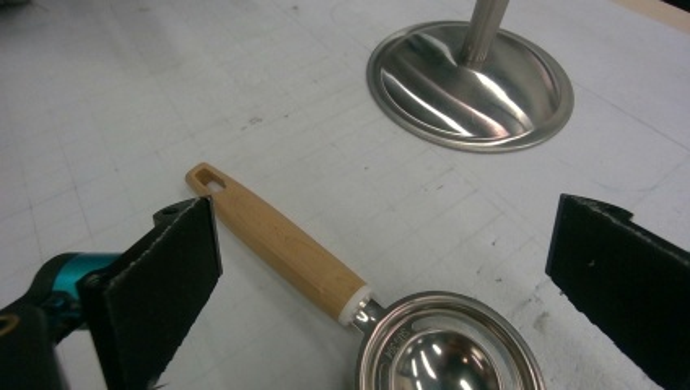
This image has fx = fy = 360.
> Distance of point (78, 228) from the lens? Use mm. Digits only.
192
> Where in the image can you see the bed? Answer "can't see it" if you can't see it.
can't see it
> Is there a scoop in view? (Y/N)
Y
